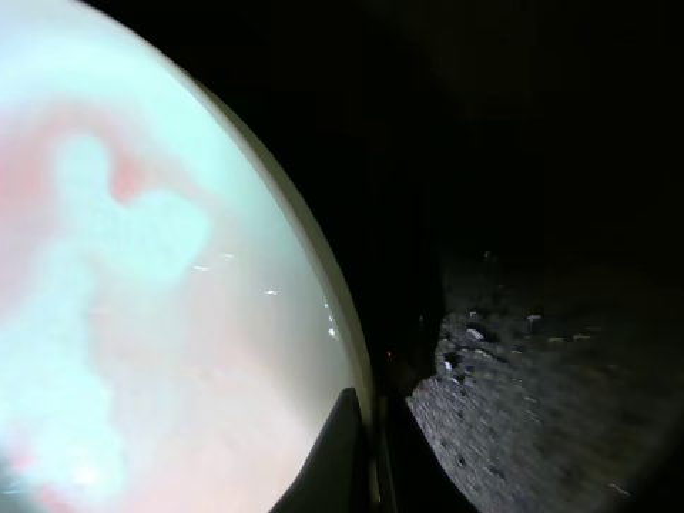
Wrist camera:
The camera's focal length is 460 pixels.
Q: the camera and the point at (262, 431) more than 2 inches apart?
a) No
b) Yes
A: b
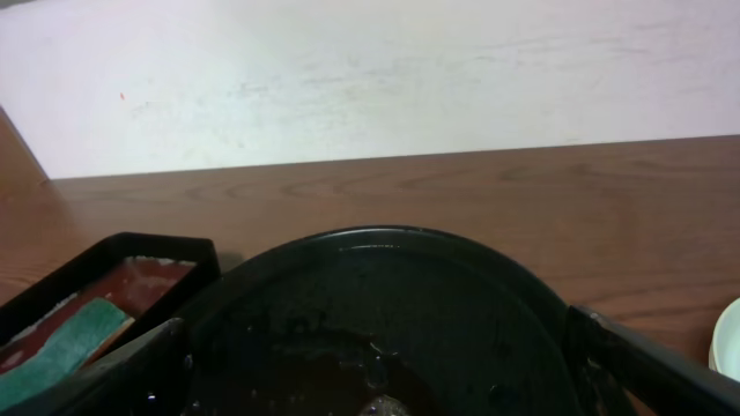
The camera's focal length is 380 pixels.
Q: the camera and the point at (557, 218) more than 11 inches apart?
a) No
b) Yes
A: b
